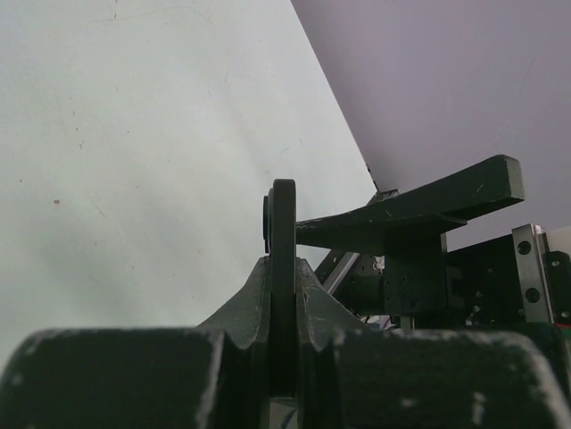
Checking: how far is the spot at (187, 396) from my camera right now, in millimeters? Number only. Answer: 31
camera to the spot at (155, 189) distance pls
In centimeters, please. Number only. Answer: 36.4
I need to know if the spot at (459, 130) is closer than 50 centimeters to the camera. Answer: No.
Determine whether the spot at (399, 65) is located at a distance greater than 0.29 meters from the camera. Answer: Yes.
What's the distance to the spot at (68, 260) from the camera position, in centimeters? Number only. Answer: 29.3
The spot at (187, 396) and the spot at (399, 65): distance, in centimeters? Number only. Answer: 72.7
